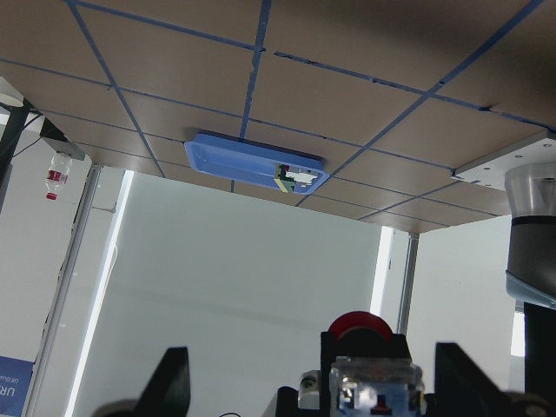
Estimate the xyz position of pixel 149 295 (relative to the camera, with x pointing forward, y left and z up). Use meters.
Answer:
(2.354, 0.781, -0.527)

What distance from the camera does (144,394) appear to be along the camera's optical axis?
113 mm

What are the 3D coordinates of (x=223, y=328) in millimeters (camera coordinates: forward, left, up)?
(2367, 350, -725)

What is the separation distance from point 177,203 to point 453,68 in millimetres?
2086

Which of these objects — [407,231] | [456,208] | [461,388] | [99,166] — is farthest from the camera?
[407,231]

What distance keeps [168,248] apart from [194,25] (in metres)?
2.017

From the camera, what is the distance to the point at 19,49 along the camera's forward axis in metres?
0.644

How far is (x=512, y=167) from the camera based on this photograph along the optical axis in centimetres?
71.2

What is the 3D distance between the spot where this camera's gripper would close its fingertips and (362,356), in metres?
0.054

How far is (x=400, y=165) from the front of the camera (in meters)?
0.855

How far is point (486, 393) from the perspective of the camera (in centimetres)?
11.1

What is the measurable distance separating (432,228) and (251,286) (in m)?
1.255

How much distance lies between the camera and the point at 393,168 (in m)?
0.881

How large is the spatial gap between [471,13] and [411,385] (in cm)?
36.3

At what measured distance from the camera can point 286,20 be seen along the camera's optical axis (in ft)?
1.490

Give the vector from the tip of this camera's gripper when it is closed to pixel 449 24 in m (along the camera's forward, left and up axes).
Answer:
(0.253, -0.161, 0.247)

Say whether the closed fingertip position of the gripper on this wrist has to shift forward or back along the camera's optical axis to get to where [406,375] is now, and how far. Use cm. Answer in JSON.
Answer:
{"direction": "forward", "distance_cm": 2.5}

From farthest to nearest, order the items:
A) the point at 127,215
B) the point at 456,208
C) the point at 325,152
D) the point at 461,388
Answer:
the point at 127,215 > the point at 456,208 > the point at 325,152 > the point at 461,388

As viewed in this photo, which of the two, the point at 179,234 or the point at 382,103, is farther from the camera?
the point at 179,234

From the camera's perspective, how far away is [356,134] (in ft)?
2.406

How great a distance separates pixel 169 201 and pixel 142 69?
1.819m

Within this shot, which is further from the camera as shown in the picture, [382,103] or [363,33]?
[382,103]

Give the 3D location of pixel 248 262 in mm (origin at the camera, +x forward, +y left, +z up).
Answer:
(2395, 204, -339)

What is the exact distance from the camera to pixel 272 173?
3.560 feet

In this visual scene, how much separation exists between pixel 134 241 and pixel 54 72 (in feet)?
5.837

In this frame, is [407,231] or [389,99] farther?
[407,231]

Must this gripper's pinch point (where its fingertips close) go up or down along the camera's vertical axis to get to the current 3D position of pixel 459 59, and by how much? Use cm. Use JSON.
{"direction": "up", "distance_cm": 23.0}
